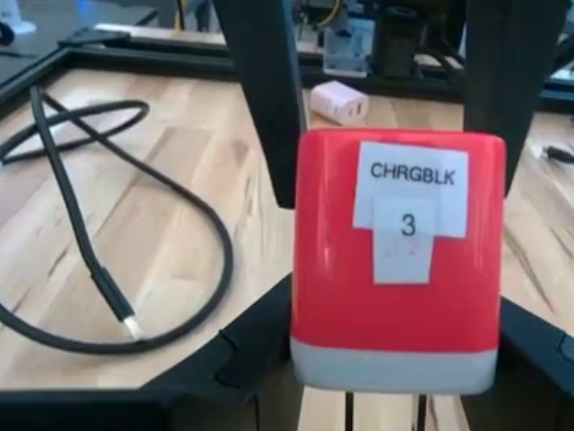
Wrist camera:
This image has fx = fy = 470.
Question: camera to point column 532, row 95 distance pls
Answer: 8 centimetres.

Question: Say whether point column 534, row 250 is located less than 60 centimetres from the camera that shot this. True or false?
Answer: True.

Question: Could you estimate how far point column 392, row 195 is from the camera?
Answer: 6 centimetres.

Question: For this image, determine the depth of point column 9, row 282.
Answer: 28 centimetres.

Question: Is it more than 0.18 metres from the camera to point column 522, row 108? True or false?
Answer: False.

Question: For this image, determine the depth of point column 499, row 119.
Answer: 8 centimetres.

